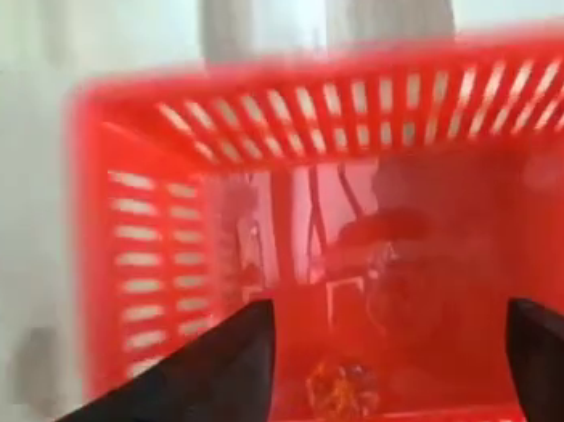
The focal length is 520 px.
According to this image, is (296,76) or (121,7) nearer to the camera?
(296,76)

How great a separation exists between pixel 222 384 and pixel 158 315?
7.7 cm

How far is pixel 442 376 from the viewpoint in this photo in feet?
0.535

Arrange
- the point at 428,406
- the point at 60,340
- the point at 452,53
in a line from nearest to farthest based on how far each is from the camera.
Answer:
the point at 452,53 → the point at 428,406 → the point at 60,340

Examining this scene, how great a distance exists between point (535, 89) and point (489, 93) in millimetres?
13

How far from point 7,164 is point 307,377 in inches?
5.14

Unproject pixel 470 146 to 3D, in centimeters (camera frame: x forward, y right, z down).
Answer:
(16.7, 6.2, -2.1)

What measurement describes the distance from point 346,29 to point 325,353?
111 mm

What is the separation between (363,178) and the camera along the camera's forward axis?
17.4 centimetres

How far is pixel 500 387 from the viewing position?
0.523ft

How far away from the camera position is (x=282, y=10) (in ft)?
0.613

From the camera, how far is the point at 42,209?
19.5cm

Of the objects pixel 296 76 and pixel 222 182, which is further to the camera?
pixel 222 182

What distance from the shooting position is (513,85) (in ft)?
0.434

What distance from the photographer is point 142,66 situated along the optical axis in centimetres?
19.4

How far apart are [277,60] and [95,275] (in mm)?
99

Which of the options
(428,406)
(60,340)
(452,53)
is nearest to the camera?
(452,53)

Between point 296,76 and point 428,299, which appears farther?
point 428,299

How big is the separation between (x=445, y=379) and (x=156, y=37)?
0.155 metres

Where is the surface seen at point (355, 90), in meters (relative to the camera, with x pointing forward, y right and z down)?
(0.133, 0.019, -0.031)

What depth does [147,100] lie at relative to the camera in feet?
0.437

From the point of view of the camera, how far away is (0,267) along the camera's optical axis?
19.5 centimetres

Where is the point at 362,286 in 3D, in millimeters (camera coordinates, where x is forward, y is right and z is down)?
(170, 27, 25)
